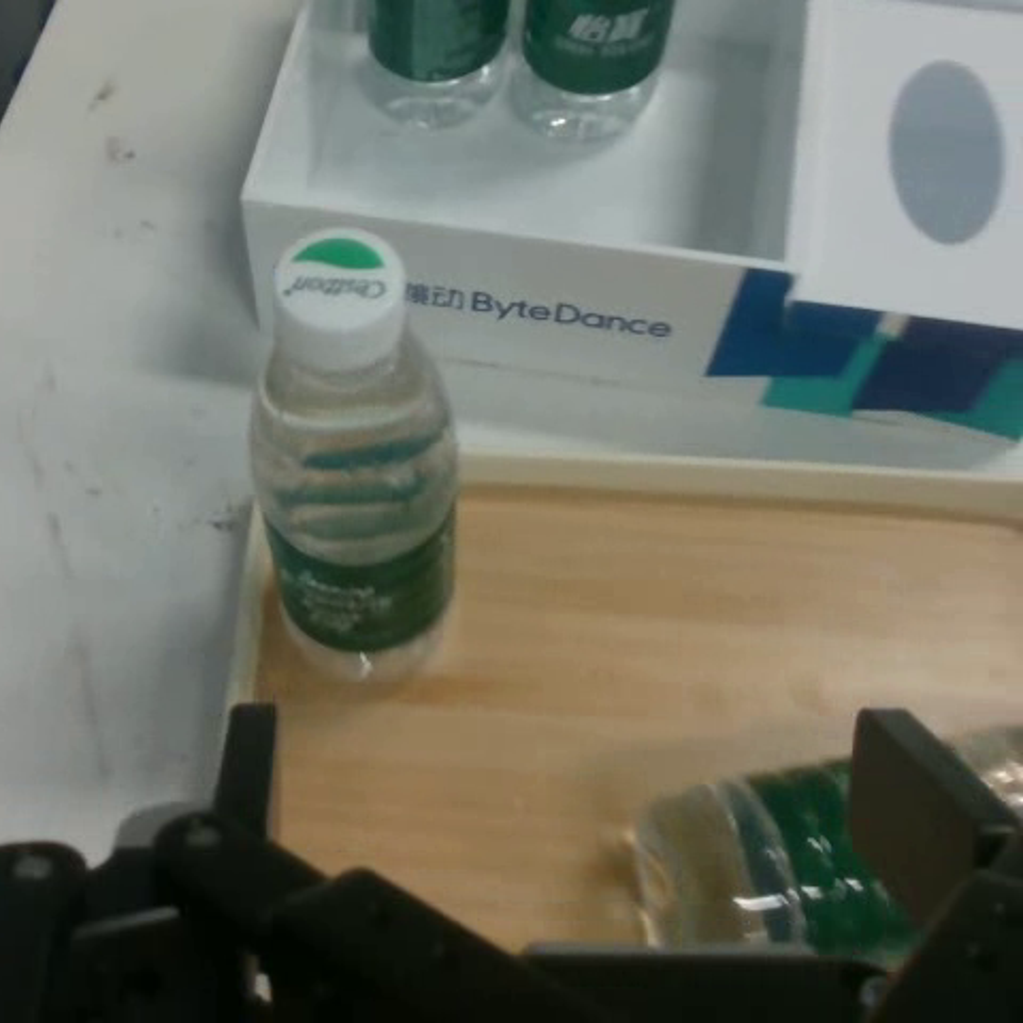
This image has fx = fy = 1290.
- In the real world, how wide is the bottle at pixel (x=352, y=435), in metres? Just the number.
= 0.056
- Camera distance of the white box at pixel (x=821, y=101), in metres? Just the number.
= 0.470
